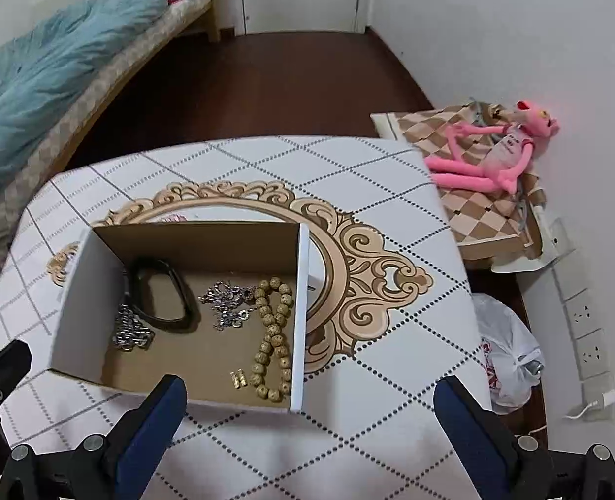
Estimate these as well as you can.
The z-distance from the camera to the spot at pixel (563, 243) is 49.3 cm.
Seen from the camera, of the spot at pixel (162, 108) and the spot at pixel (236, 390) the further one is the spot at pixel (162, 108).
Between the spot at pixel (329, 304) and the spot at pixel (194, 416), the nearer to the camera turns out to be the spot at pixel (194, 416).
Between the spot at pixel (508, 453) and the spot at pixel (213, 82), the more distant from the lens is the spot at pixel (213, 82).
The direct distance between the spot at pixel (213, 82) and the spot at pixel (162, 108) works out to 29.9 cm.
